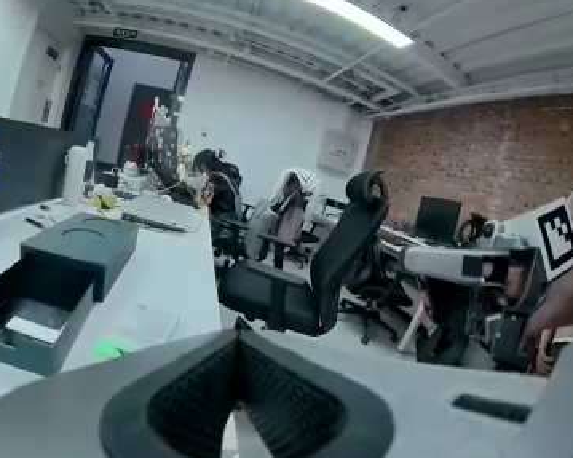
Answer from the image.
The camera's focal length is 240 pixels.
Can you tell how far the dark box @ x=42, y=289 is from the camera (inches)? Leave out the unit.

9.7

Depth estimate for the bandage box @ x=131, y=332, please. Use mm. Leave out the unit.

255

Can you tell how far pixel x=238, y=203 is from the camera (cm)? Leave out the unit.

191.7

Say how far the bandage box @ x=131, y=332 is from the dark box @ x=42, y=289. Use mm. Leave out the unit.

174

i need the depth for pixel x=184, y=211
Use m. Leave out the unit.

0.941

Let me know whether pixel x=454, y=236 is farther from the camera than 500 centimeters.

No.

